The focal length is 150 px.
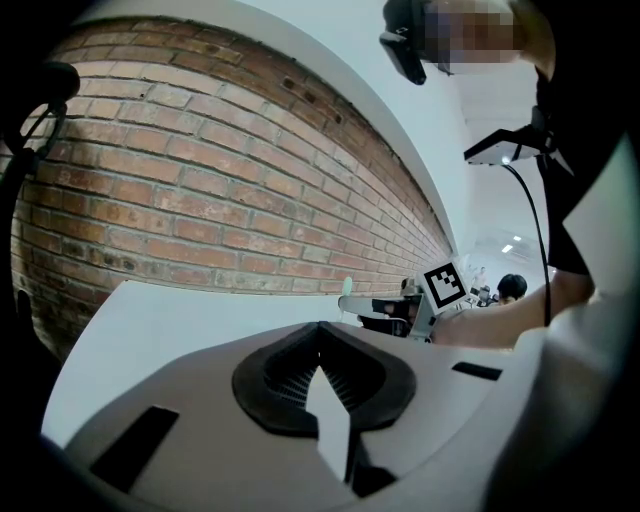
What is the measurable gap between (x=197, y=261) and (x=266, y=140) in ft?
1.129

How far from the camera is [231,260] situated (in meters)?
0.359

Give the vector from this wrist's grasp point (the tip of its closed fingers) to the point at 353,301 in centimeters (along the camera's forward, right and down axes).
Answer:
(11.1, 4.4, 1.8)

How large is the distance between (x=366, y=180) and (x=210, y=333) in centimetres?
67.2

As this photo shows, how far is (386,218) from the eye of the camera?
680mm

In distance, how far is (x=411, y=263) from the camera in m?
1.051

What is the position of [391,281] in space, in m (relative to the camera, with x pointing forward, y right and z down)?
(0.928, 0.475, 0.176)

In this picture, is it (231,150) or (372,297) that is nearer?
(372,297)

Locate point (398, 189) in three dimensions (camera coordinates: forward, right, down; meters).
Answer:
(0.671, 0.397, -0.327)

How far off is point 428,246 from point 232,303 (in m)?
1.504

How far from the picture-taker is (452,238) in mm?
1404

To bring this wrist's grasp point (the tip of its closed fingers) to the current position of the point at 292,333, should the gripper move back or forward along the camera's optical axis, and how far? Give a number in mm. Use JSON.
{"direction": "back", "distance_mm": 20}

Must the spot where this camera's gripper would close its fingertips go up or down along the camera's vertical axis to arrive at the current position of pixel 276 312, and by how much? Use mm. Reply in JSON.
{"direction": "down", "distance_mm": 112}

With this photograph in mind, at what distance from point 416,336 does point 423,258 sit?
4.360 ft

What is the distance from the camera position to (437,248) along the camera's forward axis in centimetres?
144.5

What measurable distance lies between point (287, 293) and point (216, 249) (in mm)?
261

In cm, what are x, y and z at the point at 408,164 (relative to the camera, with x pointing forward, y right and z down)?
(57.0, 40.8, -41.3)

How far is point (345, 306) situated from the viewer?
228 millimetres

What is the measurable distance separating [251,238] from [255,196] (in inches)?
4.26

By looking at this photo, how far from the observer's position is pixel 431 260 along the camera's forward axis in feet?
4.634

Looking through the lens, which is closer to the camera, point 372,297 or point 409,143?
point 372,297

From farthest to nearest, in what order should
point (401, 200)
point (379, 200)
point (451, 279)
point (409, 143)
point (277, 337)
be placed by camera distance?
1. point (401, 200)
2. point (379, 200)
3. point (409, 143)
4. point (451, 279)
5. point (277, 337)

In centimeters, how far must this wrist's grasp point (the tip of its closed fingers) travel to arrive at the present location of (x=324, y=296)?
50.5

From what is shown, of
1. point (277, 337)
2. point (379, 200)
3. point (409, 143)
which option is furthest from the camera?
point (379, 200)

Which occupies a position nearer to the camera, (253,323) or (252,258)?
(253,323)

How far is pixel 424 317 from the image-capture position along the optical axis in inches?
6.22

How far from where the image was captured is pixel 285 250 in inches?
17.35
